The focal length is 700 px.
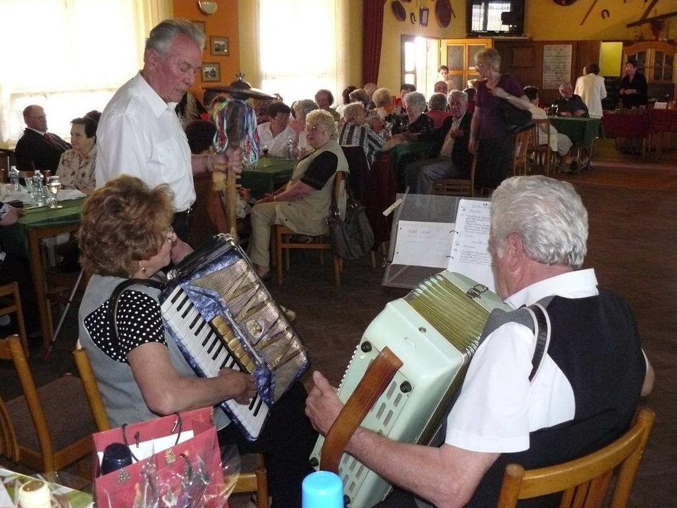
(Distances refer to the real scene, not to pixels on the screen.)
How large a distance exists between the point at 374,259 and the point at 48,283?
2.33m

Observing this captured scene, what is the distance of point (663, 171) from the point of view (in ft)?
31.3

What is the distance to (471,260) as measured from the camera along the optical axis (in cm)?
233

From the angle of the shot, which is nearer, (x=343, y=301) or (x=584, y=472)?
(x=584, y=472)

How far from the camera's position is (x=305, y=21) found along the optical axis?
33.0ft

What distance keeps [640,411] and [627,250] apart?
15.4 feet

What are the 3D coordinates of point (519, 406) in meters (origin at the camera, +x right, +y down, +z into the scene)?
(0.32, 0.27, 1.24)

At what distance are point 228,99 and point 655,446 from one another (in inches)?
87.6

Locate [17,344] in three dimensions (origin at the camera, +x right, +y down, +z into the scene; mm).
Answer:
(-774, 217, 1690)

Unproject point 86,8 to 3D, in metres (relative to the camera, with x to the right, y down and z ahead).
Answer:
(-2.50, -2.44, 6.95)

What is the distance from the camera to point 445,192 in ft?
20.9

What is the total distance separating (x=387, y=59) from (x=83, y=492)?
11445 mm

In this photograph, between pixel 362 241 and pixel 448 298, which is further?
pixel 362 241

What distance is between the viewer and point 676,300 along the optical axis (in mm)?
4454

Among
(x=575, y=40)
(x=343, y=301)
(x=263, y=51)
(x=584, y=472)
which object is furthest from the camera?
(x=575, y=40)

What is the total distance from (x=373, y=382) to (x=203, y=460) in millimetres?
359

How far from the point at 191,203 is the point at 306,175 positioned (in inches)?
68.5

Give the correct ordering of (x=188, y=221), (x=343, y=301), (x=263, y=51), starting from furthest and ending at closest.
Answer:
(x=263, y=51), (x=343, y=301), (x=188, y=221)

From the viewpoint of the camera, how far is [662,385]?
10.8 ft

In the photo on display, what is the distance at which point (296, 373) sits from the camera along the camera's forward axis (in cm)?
201

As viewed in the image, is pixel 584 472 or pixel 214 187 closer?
pixel 584 472

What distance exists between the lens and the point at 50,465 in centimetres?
187

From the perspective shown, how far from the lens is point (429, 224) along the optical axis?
8.16 feet
